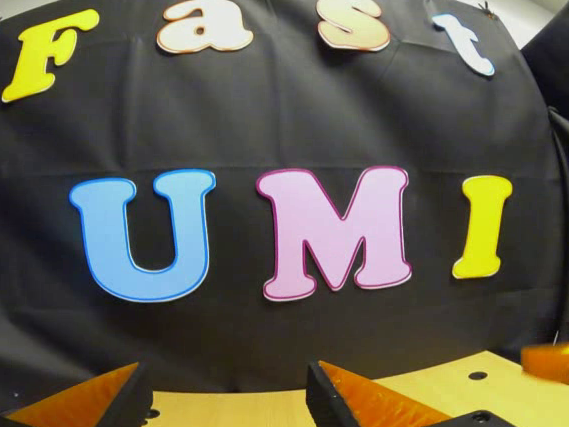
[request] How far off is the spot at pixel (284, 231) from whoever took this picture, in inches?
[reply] 26.5 in.
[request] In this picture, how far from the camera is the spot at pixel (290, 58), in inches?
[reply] 27.6 in.
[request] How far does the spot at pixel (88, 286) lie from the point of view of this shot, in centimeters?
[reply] 60.3 cm.
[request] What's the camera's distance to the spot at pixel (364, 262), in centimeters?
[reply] 70.5 cm.
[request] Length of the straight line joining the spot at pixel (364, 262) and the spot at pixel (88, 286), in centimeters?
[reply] 63.1 cm.
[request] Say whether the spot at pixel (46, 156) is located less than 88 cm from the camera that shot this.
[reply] Yes.
